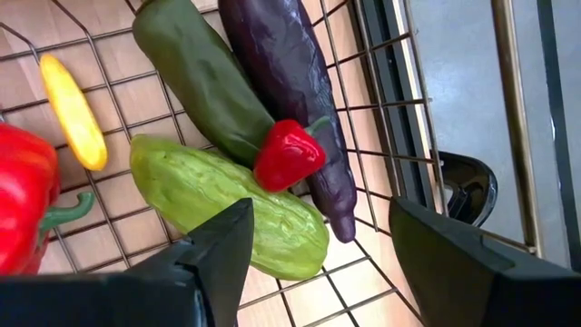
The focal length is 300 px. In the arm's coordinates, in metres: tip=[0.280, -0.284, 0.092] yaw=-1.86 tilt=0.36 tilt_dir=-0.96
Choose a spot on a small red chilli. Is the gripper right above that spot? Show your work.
Small red chilli: at (290, 152)
Spot straight below the gripper: (287, 191)
Error right in the image ≈ -0.002 m
Error up in the image ≈ 0.021 m
Image right, in the arm's axes = (cos(yaw), sin(yaw)) = (cos(-1.86), sin(-1.86)) = (-0.285, -0.958)
Image up, in the arm's axes = (-sin(yaw), cos(yaw)) = (0.958, -0.285)
Move = error right × image right + error up × image up = -0.002 × (-0.285, -0.958) + 0.021 × (0.958, -0.285) = (0.021, -0.004) m
Goal = tip + move = (0.280, -0.284) + (0.021, -0.004) = (0.301, -0.288) m
Distance to move = √(0.021² + (-0.004)²) = 0.021 m
Lined up (within 0.02 m)? 0.021 ≥ 0.02, so no
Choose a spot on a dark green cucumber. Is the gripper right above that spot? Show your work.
Dark green cucumber: at (201, 77)
Spot straight below the gripper: (287, 191)
Error right in the image ≈ -0.042 m
Error up in the image ≈ 0.058 m
Image right, in the arm's axes = (cos(yaw), sin(yaw)) = (cos(-1.86), sin(-1.86)) = (-0.285, -0.958)
Image up, in the arm's axes = (-sin(yaw), cos(yaw)) = (0.958, -0.285)
Move = error right × image right + error up × image up = -0.042 × (-0.285, -0.958) + 0.058 × (0.958, -0.285) = (0.068, 0.024) m
Goal = tip + move = (0.280, -0.284) + (0.068, 0.024) = (0.348, -0.260) m
Distance to move = √(0.068² + 0.024²) = 0.072 m
Lined up (within 0.02 m)? 0.072 ≥ 0.02, so no
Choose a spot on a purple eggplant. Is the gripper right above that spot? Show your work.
Purple eggplant: at (286, 91)
Spot straight below the gripper: (287, 191)
Error right in the image ≈ 0.000 m
Error up in the image ≈ 0.052 m
Image right, in the arm's axes = (cos(yaw), sin(yaw)) = (cos(-1.86), sin(-1.86)) = (-0.285, -0.958)
Image up, in the arm's axes = (-sin(yaw), cos(yaw)) = (0.958, -0.285)
Move = error right × image right + error up × image up = 0.000 × (-0.285, -0.958) + 0.052 × (0.958, -0.285) = (0.050, -0.015) m
Goal = tip + move = (0.280, -0.284) + (0.050, -0.015) = (0.330, -0.299) m
Distance to move = √(0.050² + (-0.015)²) = 0.052 m
Lined up (within 0.02 m)? 0.052 ≥ 0.02, so no
